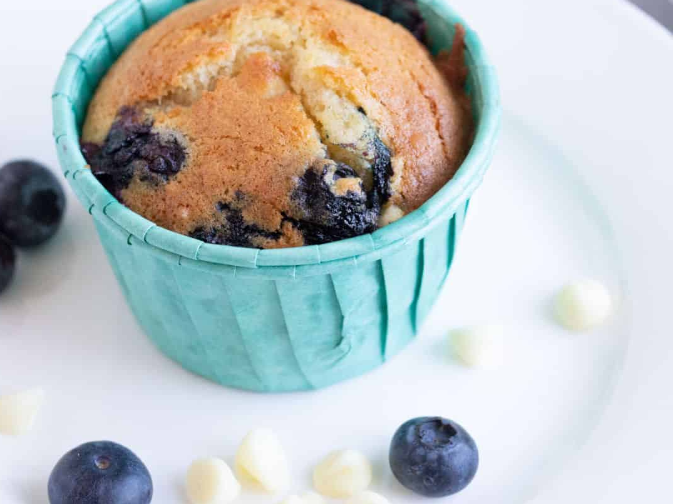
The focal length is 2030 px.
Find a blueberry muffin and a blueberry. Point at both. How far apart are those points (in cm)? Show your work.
Blueberry muffin: at (279, 116), depth: about 31.3 cm
Blueberry: at (134, 153), depth: about 31.5 cm
Offset in the image plane: about 2.3 cm
Depth offset = 31.5 - 31.3 = 0.2 cm
Straight-line distance = sqrt(offset in the image plane^2 + depth offset^2) = sqrt(2.3^2 + 0.2^2) = 2.3 cm
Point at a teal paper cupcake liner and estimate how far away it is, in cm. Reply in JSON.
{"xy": [275, 285], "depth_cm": 30.2}
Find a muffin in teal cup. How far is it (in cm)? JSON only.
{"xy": [277, 160], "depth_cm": 30.9}
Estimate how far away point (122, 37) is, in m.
0.342
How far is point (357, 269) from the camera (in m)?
0.303
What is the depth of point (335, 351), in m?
0.320
